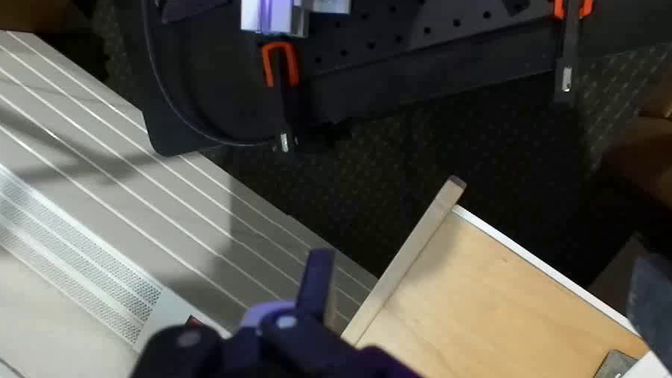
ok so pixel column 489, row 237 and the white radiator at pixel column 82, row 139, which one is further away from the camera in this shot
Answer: The white radiator at pixel column 82, row 139.
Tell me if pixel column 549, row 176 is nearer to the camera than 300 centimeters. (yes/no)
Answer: Yes.
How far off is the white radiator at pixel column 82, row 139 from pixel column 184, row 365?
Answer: 99.8 centimeters.
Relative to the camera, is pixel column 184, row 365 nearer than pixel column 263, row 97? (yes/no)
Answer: Yes.
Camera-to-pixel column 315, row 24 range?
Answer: 49.2 centimeters.
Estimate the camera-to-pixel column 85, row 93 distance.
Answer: 117.7 centimeters.
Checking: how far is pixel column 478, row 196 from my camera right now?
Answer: 119.9 centimeters.
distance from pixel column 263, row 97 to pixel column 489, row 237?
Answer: 25.5 centimeters.
